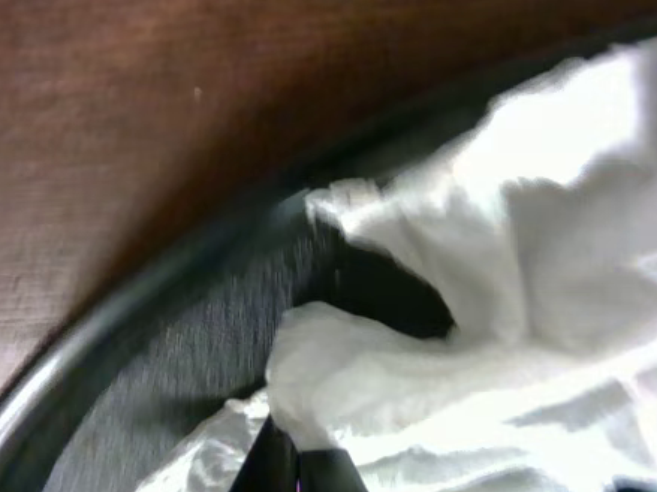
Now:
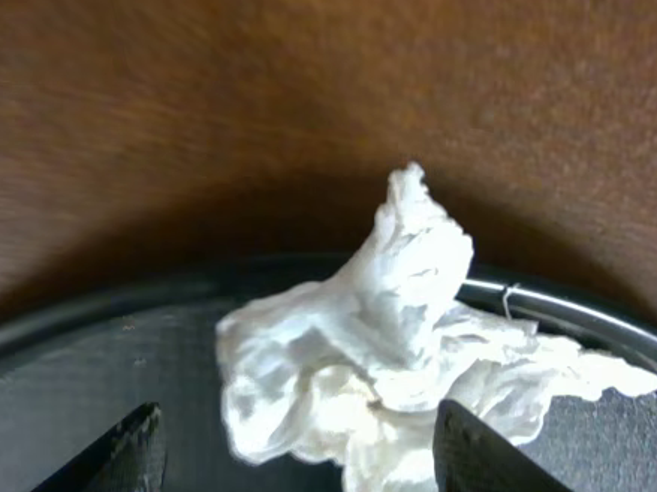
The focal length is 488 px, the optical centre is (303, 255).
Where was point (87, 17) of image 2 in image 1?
out of view
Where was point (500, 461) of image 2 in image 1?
on the gripper
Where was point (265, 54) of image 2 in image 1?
out of view
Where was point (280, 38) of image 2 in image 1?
out of view
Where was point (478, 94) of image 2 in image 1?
out of view
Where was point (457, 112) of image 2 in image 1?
out of view
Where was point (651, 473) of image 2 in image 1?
out of view
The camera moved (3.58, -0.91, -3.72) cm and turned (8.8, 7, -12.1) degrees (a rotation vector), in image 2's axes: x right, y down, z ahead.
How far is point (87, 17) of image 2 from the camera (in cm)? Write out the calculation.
Match in image 1: out of view, so can't triangulate
Depth ≈ 11.0 cm
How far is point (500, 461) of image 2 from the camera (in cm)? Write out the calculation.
Match in image 1: it moves with the camera, so can't triangulate
Depth ≈ 6.8 cm
